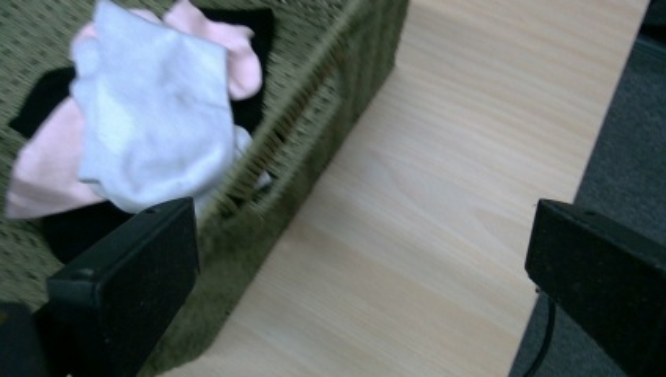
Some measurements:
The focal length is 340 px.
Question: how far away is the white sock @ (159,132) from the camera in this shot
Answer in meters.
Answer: Its depth is about 0.222m.

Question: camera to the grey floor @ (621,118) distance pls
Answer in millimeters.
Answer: 890mm.

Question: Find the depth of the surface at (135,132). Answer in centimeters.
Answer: Its depth is about 21.6cm.

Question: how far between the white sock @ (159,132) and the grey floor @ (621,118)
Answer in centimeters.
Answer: Best guess: 110.8cm.

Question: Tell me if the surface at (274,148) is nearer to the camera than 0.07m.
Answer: No

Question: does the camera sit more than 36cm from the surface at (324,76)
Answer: No

